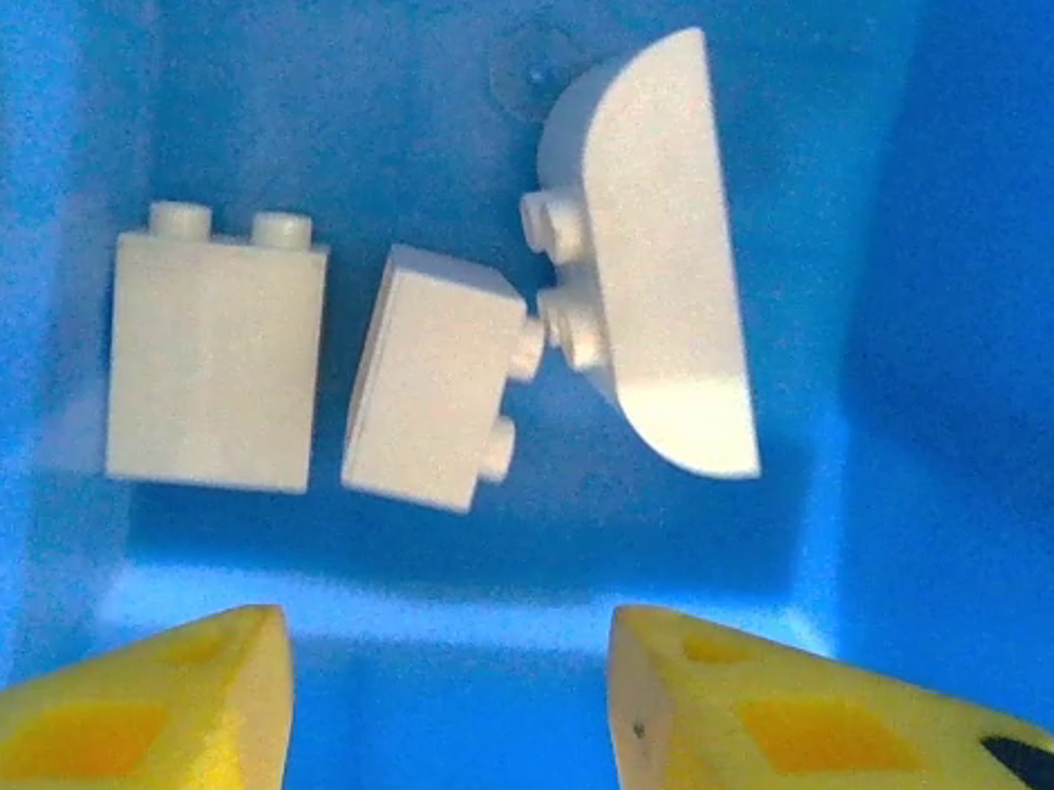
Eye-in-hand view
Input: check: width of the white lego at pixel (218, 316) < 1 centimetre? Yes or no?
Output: No
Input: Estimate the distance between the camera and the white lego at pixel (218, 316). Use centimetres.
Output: Looks like 13.2 centimetres.
